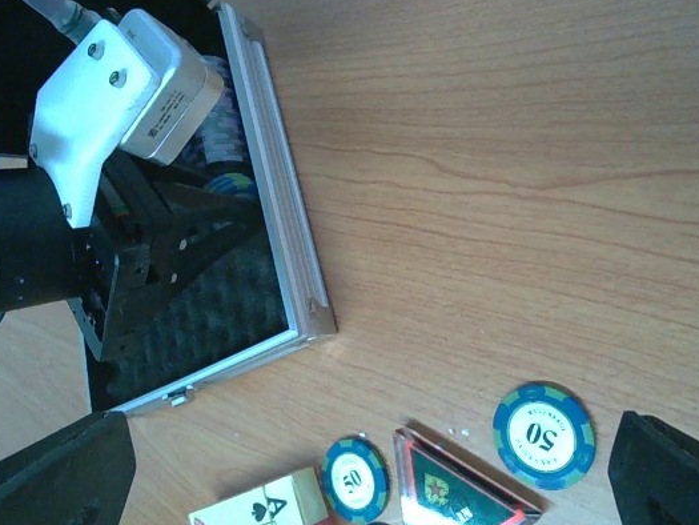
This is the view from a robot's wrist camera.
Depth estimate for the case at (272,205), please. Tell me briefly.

About 27.1 cm.

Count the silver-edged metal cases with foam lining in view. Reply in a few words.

One metal case

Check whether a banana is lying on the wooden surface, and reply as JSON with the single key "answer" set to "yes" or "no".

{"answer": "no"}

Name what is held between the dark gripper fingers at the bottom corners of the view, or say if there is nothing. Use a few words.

Nothing, it's empty

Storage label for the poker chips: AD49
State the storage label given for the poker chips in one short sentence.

The storage label for the poker chips is AD49.

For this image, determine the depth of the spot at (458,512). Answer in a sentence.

It's roughly 21.9 cm from the lens.

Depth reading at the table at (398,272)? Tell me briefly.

Looks like 25.2 cm.

